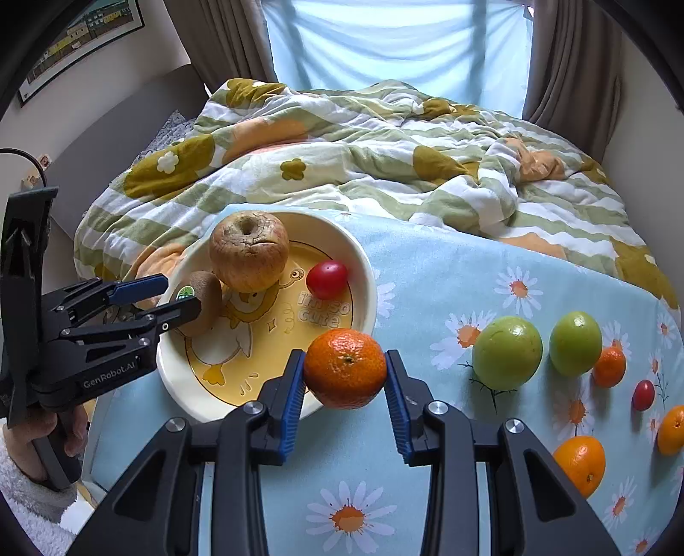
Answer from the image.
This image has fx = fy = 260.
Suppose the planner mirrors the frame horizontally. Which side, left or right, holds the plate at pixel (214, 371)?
right
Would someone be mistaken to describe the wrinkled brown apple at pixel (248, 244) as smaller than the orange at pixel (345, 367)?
yes
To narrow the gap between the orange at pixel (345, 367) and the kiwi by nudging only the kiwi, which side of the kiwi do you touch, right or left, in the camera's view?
left
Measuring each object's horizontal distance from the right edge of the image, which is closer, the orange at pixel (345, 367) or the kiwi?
the orange
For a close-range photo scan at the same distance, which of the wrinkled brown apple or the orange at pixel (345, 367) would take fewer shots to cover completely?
the orange
